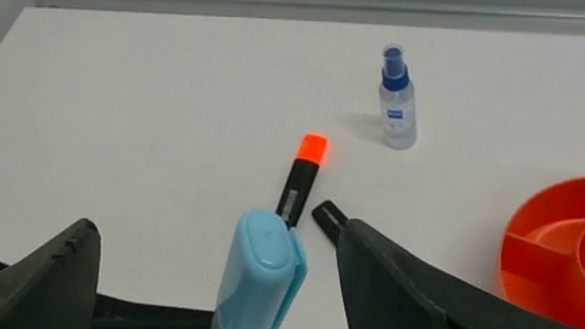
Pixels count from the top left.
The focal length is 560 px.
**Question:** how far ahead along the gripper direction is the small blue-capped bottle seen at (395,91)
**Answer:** 11.0 in ahead.

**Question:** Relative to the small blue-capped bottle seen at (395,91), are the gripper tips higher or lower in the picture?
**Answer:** The gripper tips are lower in the picture.

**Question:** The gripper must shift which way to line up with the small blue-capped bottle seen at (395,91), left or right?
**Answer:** Should be right.

